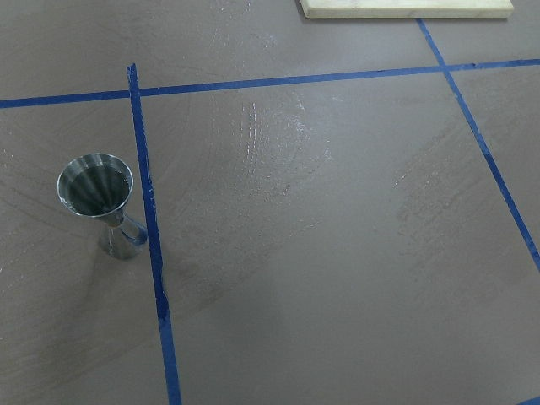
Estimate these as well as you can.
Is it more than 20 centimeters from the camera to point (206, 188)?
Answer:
Yes
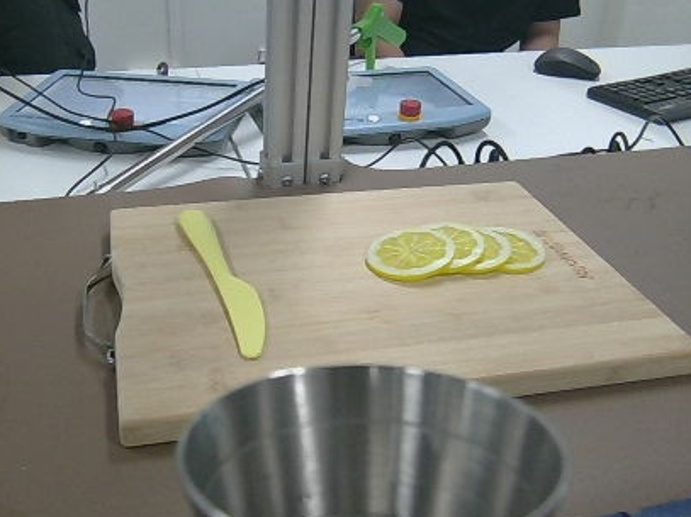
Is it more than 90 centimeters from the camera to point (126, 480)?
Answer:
No
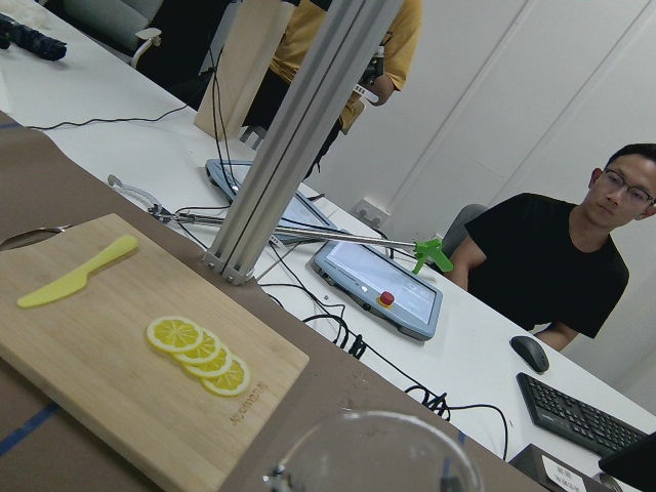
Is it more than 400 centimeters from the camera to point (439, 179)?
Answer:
No
